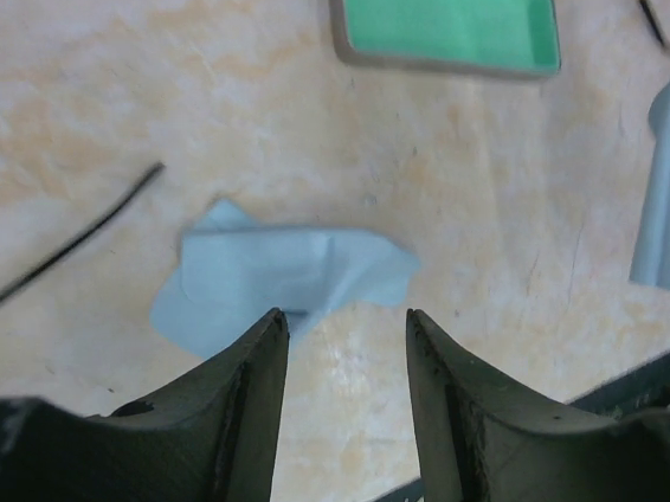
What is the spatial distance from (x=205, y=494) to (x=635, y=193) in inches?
15.67

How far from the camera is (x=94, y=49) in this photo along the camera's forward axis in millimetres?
213

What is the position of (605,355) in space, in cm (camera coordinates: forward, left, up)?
(33.4, -20.1, -7.8)

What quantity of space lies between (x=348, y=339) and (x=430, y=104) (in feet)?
0.495

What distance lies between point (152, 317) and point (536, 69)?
0.289 m

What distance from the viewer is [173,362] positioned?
21.8 cm

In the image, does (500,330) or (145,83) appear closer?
(145,83)

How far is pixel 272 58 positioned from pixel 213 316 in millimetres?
138

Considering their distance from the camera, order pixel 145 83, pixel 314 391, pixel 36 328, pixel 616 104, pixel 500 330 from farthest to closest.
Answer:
pixel 616 104
pixel 500 330
pixel 314 391
pixel 145 83
pixel 36 328

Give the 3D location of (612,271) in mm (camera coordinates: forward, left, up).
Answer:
(342, -210, -16)

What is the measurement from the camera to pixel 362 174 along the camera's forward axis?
26.4 cm

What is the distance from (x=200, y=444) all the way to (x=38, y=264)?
177 mm

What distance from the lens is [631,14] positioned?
369mm

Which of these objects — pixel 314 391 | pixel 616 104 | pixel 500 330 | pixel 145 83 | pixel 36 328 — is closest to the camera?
pixel 36 328

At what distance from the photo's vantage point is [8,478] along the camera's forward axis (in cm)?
3.2

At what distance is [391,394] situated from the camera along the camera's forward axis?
0.860 ft

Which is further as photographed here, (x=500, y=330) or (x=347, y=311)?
(x=500, y=330)

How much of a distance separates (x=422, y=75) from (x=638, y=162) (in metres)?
0.207

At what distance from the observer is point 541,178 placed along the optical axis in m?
0.319

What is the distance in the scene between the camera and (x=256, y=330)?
12.6 cm

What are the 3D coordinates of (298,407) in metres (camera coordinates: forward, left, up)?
(0.240, 0.019, -0.082)

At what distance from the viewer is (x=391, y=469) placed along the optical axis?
0.851 feet

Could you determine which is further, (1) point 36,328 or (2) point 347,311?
(2) point 347,311
